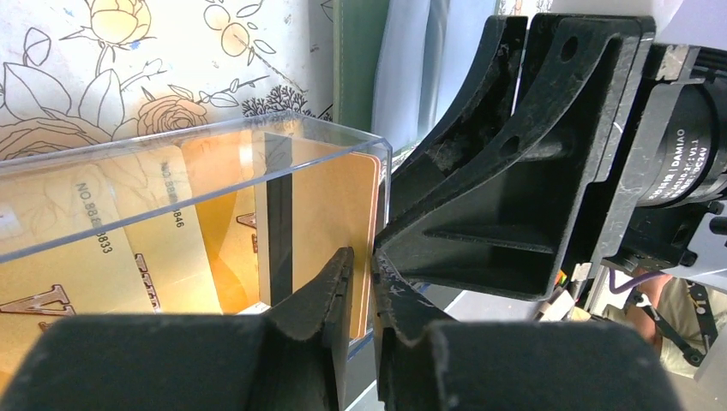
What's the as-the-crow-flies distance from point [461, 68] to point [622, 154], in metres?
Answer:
0.140m
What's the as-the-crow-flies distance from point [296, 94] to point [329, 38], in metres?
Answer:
0.032m
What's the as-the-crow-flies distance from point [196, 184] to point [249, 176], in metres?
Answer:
0.016m
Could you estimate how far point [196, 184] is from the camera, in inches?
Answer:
4.5in
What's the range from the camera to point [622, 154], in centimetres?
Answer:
12.5cm
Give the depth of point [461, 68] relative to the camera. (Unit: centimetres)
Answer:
24.1cm
